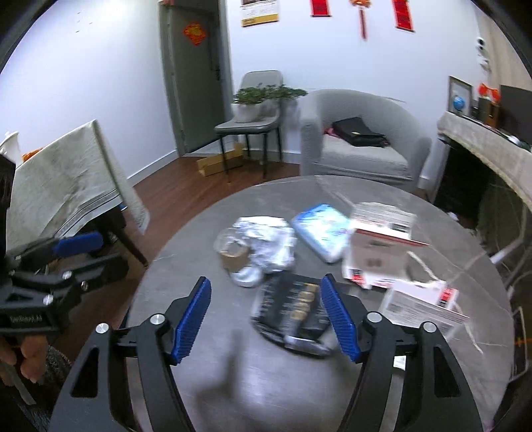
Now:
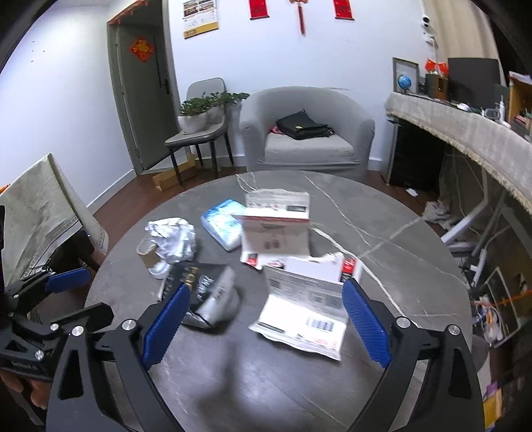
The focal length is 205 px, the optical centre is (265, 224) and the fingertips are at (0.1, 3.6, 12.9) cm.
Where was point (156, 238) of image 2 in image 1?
[251, 239]
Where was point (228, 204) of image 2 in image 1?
[325, 209]
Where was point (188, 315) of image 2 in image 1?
[306, 343]
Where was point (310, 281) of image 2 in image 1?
[434, 309]
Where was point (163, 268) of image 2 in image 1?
[248, 274]
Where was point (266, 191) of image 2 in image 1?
[376, 205]
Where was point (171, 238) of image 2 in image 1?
[273, 243]
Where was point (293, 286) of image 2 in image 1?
[415, 313]
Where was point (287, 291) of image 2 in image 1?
[404, 316]
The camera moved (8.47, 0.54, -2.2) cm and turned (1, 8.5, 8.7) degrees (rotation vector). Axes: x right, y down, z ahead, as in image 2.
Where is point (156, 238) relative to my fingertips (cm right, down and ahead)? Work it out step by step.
In image 1: (251, 239)
Lens distortion: too large to triangulate
Depth by eye: about 20.4 cm
Right of the camera: about -12.2 cm
Down from the camera: about 1.6 cm
From the fingertips = (right, down, depth) - fingertips = (-12.2, 1.6, 20.4) - (0.1, 3.6, 12.9) = (-12.3, -2.0, 7.5) cm
Between the fingers? no
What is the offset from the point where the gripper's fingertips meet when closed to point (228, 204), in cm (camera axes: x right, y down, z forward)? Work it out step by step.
In image 1: (325, 209)
Lens distortion: small
Corrected for the turn = (325, 209) rotated by (-1, -8.5, -8.7) degrees = (291, 207)
Parallax in x = 291 - 228 = 63 px
Pixels from centre = 291 - 265 = 26 px
Depth = (focal length * move right - pixels from centre * move ahead) / parallax = (205 * 8.47 - 26 * (-2.2)) / 63 = (1736.35 - (-57.2)) / 63 = 1793.55 / 63 = 28.5 cm
Right of the camera = (x - centre x) * depth / focal length = (228 - 265) * 28.5 / 205 = -5.1 cm
Down from the camera = (y - centre y) * depth / focal length = (204 - 224) * 28.5 / 205 = -2.8 cm
From the fingertips = (right, down, depth) - fingertips = (-5.1, -2.8, 28.5) - (0.1, 3.6, 12.9) = (-5.2, -6.4, 15.6) cm
Between the fingers? no
